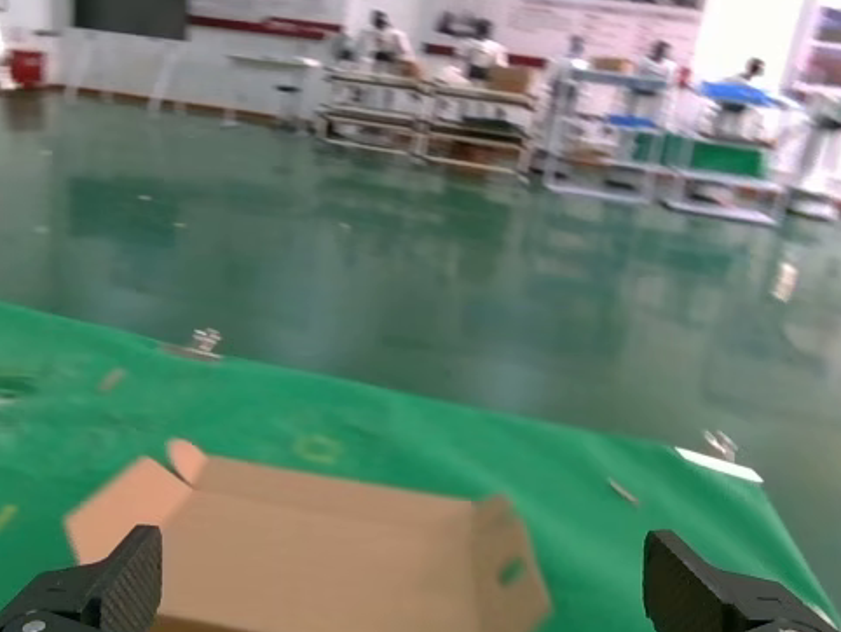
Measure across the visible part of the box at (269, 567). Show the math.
Physical size ~ 29.3 cm
Endpoints: (66, 531), (543, 616)
Size in the image = sqrt((543 - 66)**2 + (616 - 531)**2) = 485 px
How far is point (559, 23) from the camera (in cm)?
562.9
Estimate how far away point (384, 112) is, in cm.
577.3
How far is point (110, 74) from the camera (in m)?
6.284
